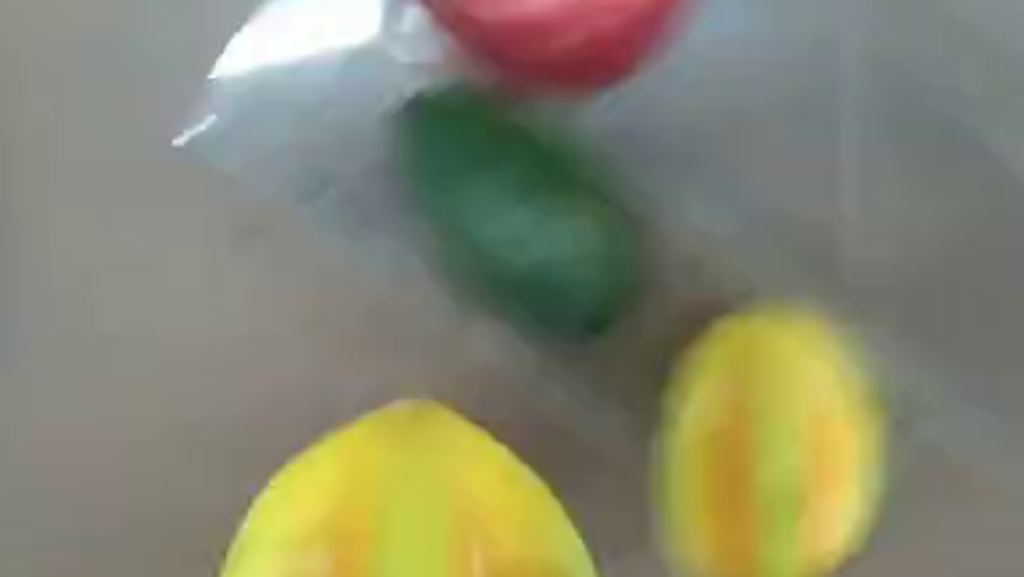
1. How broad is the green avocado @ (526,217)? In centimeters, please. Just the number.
5.4
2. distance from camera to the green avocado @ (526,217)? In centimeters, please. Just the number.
31.7
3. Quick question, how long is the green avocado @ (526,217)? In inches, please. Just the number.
3.7
